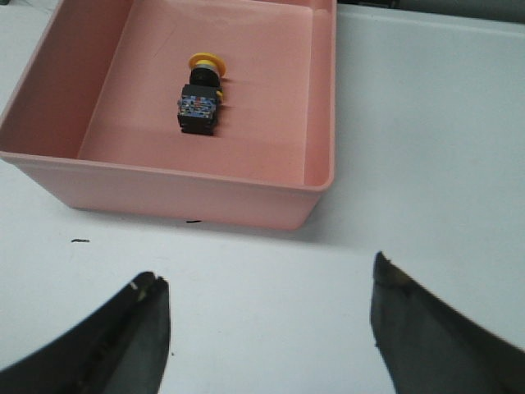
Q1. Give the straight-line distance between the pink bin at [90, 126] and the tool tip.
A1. 35.4 cm.

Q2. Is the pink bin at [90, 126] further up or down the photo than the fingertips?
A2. Up.

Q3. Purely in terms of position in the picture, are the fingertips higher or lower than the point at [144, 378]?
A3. Higher.

